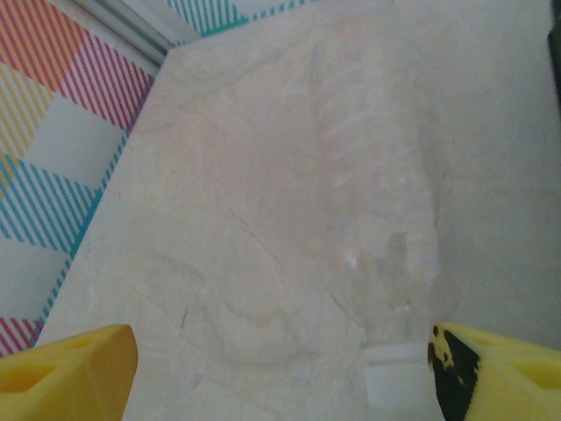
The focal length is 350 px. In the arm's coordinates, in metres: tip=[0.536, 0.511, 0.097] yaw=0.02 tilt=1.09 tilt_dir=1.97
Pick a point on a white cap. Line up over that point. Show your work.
White cap: pixel (393, 384)
Spot straight below the gripper: (383, 362)
Offset right in the image ≈ 0.017 m
Offset up in the image ≈ -0.010 m
Image right, in the arm's axes = (cos(yaw), sin(yaw)) = (cos(0.02), sin(0.02)) = (1.000, 0.020)
Image up, in the arm's axes = (-sin(yaw), cos(yaw)) = (-0.020, 1.000)
Move = offset right × image right + offset up × image up = 0.017 × (1.000, 0.020) + (-0.010) × (-0.020, 1.000) = (0.017, -0.010) m
Target = tip + move = (0.536, 0.511) + (0.017, -0.010) = (0.553, 0.501) m
Length of the move = √(0.017² + (-0.010)²) = 0.01972 m
Lined up before moving (within 0.02 m)? 0.01972 < 0.02, so yes
